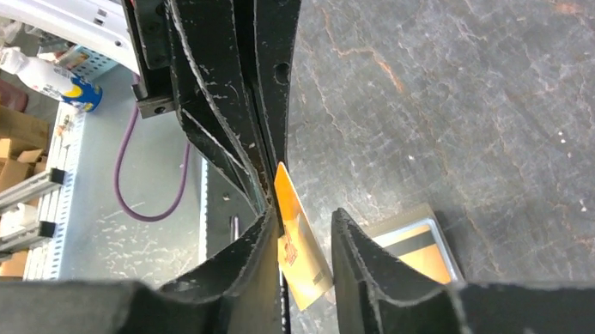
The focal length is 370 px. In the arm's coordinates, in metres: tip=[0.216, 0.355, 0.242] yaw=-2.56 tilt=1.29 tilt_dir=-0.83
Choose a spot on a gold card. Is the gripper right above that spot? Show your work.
Gold card: at (303, 264)
Where the gripper would land: (430, 268)
Offset right in the picture ~ -0.018 m
Offset up in the picture ~ -0.016 m
Picture right, in the arm's axes = (cos(yaw), sin(yaw)) = (cos(-2.56), sin(-2.56)) = (-0.836, -0.549)
Picture up, in the arm's axes = (-sin(yaw), cos(yaw)) = (0.549, -0.836)
Move = offset right * picture right + offset up * picture up = -0.018 * (-0.836, -0.549) + (-0.016) * (0.549, -0.836) = (0.006, 0.023) m
Target = tip + move = (0.216, 0.355) + (0.006, 0.023) = (0.222, 0.378) m
Length of the move = sqrt(0.006**2 + 0.023**2) = 0.024 m
Lined up (within 0.02 m)? 0.024 >= 0.02, so no
